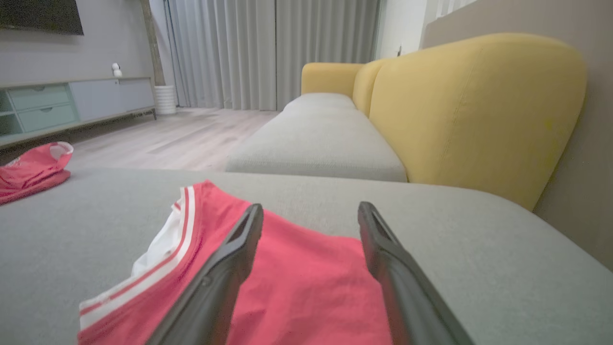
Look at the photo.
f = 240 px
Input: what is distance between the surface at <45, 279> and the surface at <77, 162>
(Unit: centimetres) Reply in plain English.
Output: Looks like 193.3 cm.
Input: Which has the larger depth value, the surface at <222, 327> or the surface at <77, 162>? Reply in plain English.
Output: The surface at <77, 162> lies farther out.
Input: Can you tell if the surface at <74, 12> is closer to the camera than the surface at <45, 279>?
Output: no
